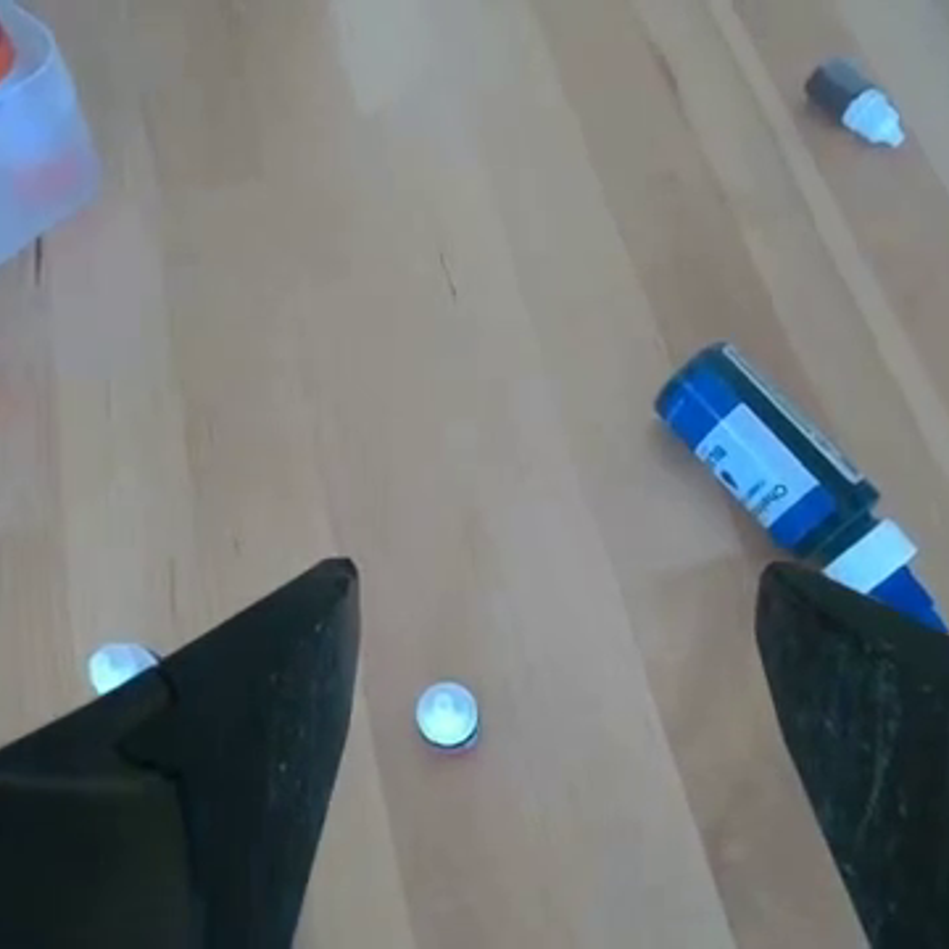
Suppose the image is cut down the middle and the two halves trade places. Would the blue bottle at column 773, row 481 then sit in the right-hand half?

no

If a tool sweeps the blue bottle at column 773, row 481 leftward in the camera image, does the blue bottle at column 773, row 481 get closer to the loose white cap at column 446, row 710?

yes

To drag a selection box from the center of the blue bottle at column 773, row 481 to the center of the loose white cap at column 446, row 710 in top-origin pixel coordinates, would the y displacement be positive or negative?

positive

